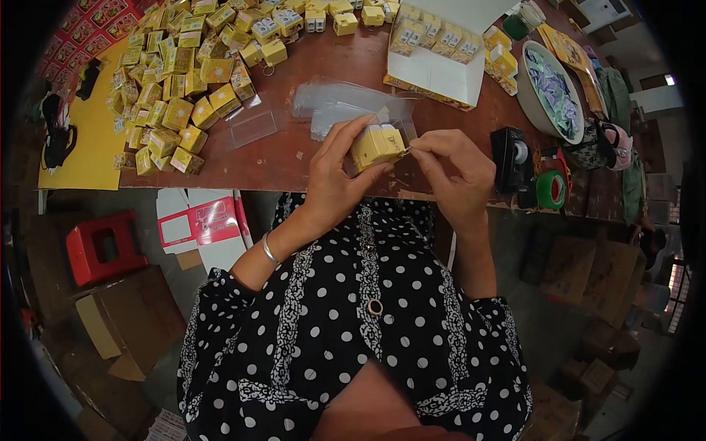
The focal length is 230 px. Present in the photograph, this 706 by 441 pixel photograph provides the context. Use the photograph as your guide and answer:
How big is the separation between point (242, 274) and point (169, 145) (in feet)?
0.885

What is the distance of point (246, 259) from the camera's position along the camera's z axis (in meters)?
0.321

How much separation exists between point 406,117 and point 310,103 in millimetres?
183

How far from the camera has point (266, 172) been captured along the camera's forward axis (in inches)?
15.43

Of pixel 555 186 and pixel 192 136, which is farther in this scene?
pixel 555 186

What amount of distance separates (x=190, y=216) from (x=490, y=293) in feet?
3.260

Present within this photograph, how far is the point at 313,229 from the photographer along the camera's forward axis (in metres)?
0.282

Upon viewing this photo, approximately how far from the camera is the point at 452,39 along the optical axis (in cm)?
35.3

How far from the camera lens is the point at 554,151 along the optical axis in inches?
16.12

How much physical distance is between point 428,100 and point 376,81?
0.117m

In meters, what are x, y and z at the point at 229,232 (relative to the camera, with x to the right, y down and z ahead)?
(-0.463, 0.076, 0.777)

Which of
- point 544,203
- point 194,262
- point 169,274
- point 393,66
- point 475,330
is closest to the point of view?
point 475,330

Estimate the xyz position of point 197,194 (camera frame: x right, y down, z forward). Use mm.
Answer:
(-618, -72, 763)

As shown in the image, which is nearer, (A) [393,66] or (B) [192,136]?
(B) [192,136]

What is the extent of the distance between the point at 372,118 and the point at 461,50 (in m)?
0.363

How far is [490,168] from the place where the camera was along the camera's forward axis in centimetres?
18.9

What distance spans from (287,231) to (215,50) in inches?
14.52

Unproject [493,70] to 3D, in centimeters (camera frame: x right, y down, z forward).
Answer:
(36.8, -36.9, 41.9)

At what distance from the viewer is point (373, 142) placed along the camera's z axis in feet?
0.836

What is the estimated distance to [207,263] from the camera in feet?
2.573

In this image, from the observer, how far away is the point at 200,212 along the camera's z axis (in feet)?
2.481

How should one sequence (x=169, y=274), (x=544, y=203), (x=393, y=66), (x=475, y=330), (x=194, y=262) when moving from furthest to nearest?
1. (x=169, y=274)
2. (x=194, y=262)
3. (x=544, y=203)
4. (x=393, y=66)
5. (x=475, y=330)
